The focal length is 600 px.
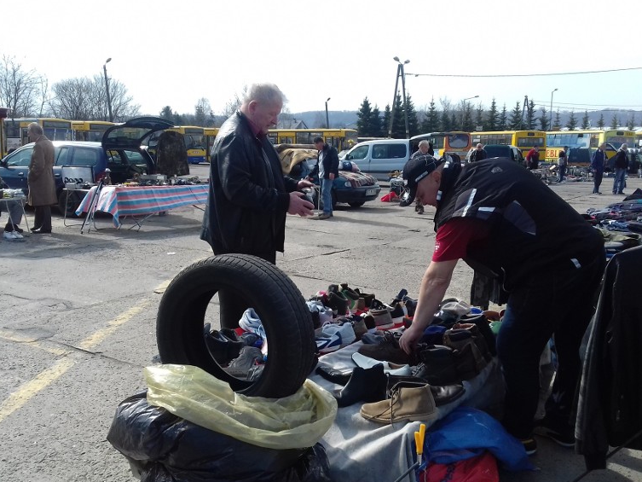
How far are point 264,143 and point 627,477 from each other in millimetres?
2963

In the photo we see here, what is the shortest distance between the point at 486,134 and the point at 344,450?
43.6m

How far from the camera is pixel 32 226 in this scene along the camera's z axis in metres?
12.3

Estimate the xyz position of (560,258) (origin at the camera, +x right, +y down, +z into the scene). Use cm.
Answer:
(121, 9, 304)

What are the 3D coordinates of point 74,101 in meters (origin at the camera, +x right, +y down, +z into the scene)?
(-28.04, -15.91, 68.23)

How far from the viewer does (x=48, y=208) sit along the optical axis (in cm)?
1122

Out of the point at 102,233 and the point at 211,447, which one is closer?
the point at 211,447

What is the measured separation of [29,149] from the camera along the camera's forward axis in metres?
15.3

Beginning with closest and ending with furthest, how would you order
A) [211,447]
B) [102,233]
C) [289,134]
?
[211,447] < [102,233] < [289,134]

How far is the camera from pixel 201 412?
2509mm

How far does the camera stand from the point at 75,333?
5452 mm

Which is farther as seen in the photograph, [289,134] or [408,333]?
[289,134]

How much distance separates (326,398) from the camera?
288 centimetres

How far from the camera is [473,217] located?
2.98m

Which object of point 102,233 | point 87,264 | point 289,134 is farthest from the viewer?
point 289,134

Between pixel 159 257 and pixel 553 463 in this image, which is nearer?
pixel 553 463

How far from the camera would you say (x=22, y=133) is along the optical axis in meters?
37.5

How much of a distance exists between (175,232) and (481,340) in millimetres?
9238

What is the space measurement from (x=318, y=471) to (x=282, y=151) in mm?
17550

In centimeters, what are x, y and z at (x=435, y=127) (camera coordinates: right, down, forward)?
(1279, -1270, 6731)

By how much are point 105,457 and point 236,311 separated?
4.28ft

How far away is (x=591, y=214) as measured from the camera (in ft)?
22.8

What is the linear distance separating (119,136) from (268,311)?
12860 millimetres
